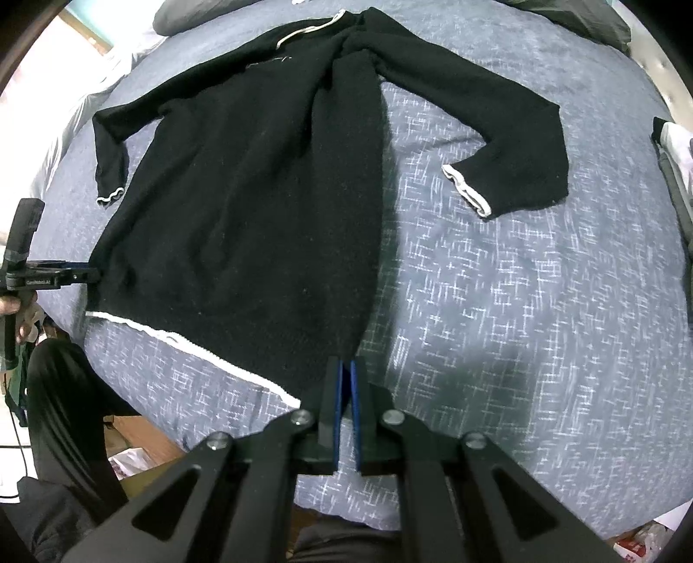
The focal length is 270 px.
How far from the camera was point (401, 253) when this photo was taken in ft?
0.64

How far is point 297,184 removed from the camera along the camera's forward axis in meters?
0.22

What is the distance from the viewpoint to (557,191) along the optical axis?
0.540ft

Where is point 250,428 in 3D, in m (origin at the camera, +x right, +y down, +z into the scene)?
(-0.071, 0.099, 0.175)

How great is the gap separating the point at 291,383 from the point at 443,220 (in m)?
0.17

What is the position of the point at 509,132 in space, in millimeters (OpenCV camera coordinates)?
(164, -163, 187)

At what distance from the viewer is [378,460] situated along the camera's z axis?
0.07 m

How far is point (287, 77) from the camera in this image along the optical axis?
0.799ft

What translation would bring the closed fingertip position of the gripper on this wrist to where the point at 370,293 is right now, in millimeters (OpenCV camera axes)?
(15, -39, 33)

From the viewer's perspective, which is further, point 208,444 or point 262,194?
point 262,194

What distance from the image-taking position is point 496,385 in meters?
0.15

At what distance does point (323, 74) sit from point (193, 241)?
0.796ft

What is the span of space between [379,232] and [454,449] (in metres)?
0.14

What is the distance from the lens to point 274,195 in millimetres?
219

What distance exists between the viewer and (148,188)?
0.24 metres

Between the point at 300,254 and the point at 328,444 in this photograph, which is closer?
the point at 328,444

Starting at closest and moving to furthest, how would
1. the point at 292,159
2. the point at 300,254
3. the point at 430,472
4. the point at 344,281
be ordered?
the point at 430,472
the point at 344,281
the point at 300,254
the point at 292,159

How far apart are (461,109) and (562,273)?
0.640ft

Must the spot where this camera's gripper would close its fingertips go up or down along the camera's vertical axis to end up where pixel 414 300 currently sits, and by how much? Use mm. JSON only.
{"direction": "up", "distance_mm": 34}

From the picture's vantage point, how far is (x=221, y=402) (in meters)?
0.18

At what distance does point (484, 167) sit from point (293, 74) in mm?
253

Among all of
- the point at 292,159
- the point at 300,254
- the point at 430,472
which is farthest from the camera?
the point at 292,159

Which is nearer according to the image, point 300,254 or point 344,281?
point 344,281

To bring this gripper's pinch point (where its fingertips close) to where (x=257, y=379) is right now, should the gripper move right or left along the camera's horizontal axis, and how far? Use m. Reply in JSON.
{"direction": "left", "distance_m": 0.060}

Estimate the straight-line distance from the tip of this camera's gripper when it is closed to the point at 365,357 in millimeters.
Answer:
49

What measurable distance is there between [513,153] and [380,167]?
0.428ft

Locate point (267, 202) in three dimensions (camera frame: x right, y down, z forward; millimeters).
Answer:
(-68, -84, 218)
